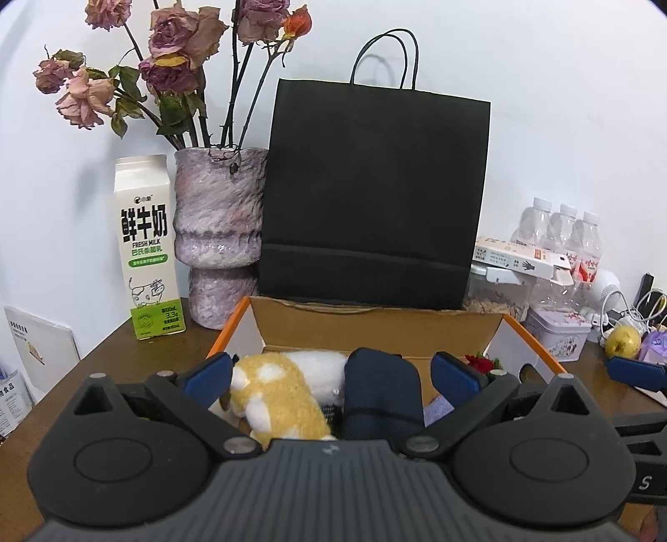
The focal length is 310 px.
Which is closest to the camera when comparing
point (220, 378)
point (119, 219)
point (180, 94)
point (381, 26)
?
point (220, 378)

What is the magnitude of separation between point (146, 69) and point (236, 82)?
102 mm

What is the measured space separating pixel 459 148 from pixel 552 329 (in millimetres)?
282

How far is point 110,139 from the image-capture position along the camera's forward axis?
0.430 m

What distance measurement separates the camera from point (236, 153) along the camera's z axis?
1.067ft

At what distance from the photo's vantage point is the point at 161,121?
0.312m

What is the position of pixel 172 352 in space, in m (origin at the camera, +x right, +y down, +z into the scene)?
(-0.201, 0.093, 0.348)

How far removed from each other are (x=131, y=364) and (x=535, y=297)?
0.591 m

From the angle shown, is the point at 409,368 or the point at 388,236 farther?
the point at 388,236

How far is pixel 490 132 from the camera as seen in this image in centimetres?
40.1

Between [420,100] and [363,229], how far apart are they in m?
0.168

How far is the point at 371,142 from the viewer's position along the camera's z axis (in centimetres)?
32.4

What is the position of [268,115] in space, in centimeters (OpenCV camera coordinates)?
(-9.6, -24.5, 41.6)

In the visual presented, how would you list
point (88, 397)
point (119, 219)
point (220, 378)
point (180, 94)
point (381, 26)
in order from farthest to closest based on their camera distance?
point (381, 26), point (119, 219), point (180, 94), point (220, 378), point (88, 397)

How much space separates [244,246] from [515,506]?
1.224 feet

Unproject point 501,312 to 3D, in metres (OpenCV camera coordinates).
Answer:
(0.232, 0.047, 0.380)

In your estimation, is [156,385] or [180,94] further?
[180,94]

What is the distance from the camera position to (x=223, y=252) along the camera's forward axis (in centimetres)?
35.8

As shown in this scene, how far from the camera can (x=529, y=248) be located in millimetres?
380

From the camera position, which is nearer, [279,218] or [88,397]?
[88,397]

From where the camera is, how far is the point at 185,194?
1.102 feet

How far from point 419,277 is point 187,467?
34.5 centimetres

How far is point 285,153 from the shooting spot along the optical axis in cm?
33.3
